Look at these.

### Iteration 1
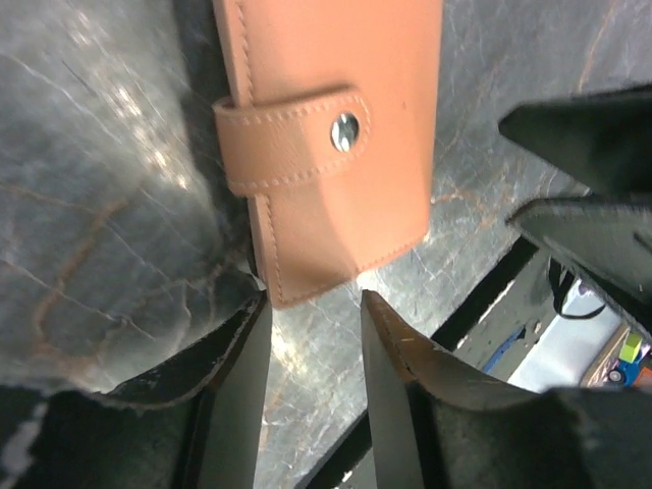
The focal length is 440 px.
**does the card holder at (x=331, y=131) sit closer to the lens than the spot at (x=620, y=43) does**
Yes

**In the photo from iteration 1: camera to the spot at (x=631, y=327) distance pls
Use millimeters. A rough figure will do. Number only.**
154


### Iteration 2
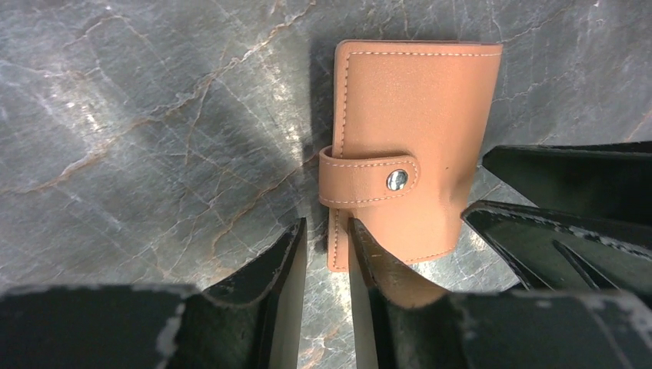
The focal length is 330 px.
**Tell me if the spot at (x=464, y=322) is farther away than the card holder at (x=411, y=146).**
No

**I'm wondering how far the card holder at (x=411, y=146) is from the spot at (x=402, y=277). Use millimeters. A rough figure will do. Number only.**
70

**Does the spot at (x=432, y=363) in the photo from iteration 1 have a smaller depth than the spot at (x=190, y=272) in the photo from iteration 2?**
Yes

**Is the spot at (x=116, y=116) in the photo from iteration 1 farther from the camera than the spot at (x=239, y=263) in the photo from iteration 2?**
No


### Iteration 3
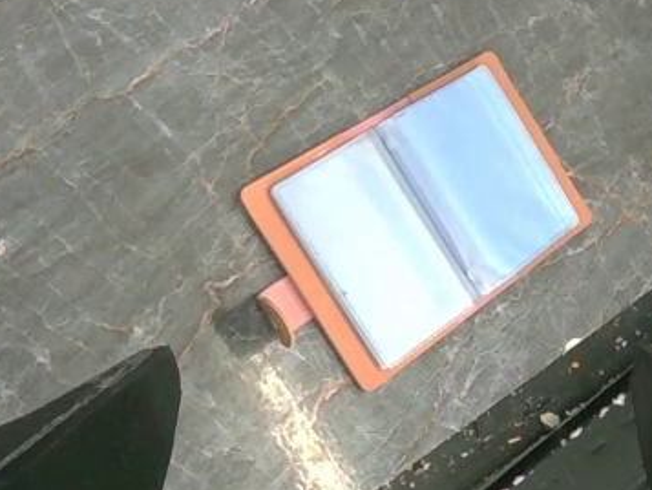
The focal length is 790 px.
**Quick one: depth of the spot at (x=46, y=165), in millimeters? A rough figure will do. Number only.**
323

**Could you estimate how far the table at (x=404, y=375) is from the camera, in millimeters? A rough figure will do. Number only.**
357

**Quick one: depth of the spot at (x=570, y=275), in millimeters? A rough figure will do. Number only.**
401

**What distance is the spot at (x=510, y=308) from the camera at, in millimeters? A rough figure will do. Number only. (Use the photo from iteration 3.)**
384

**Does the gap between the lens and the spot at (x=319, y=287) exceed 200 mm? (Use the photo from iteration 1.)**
No

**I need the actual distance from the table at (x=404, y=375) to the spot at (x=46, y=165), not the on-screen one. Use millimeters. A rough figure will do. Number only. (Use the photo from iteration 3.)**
173

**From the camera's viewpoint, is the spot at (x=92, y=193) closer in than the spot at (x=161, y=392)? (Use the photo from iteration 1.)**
No

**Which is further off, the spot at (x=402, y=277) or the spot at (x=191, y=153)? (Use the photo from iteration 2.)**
spot at (x=191, y=153)

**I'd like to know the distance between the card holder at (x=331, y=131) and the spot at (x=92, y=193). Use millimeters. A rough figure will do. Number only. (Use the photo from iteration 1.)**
60

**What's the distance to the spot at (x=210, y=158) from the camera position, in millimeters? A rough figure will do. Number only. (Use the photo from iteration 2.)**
124

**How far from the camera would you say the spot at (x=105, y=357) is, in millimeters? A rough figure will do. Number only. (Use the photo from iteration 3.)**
315

